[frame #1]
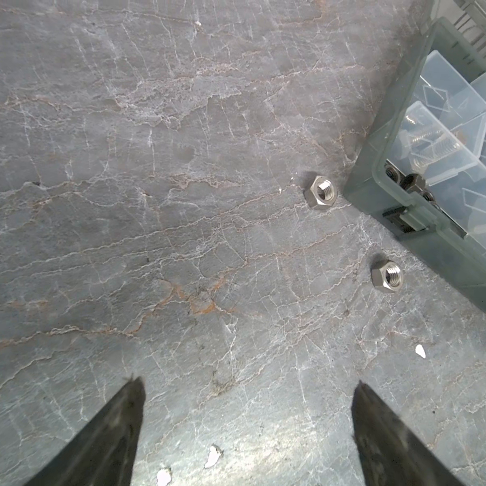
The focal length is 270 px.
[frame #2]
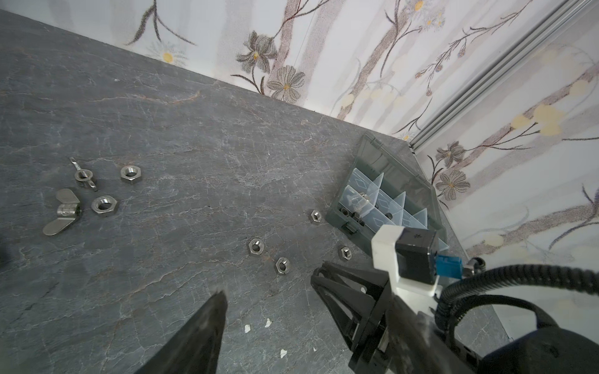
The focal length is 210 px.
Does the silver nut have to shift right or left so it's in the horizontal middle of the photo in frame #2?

right

